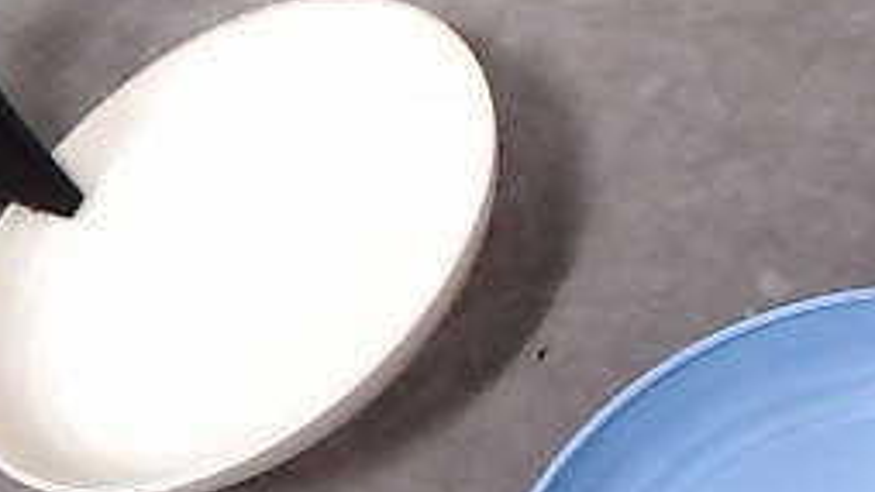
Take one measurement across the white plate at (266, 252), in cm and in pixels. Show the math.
Physical size: about 18.8 cm
Opposite edges: (14, 472), (452, 34)
Apparent size = sqrt((452 - 14)^2 + (472 - 34)^2) = 619 px
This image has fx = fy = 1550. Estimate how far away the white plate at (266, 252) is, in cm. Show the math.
Distance from the camera = focal length * physical size / apparent size = 1550 * 18.8 / 619 = 47.1 cm
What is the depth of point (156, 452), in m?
0.47
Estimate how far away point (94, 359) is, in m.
0.50
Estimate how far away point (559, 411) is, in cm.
43.0
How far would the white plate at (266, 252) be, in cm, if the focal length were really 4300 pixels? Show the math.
Distance from the camera = focal length * physical size / apparent size = 4300 * 18.8 / 619 = 130.6 cm
